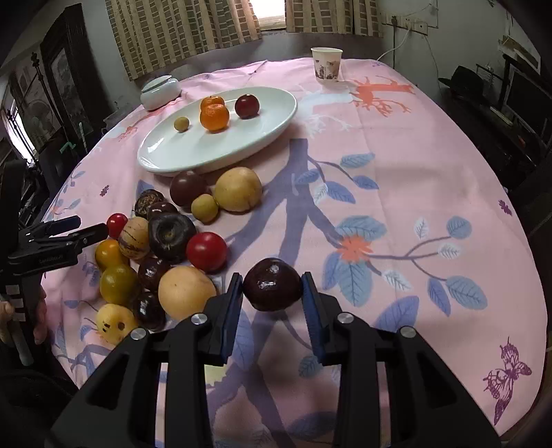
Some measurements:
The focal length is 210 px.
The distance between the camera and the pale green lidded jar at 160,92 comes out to 47.9 centimeters.
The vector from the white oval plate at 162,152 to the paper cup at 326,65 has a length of 38.3 centimeters.
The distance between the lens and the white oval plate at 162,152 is 29.6 centimeters.
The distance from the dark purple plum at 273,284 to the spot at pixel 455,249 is 15.4 centimeters.
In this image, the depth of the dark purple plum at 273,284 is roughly 11.0 centimeters.
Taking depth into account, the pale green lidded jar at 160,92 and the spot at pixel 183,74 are 80.2 centimeters apart.
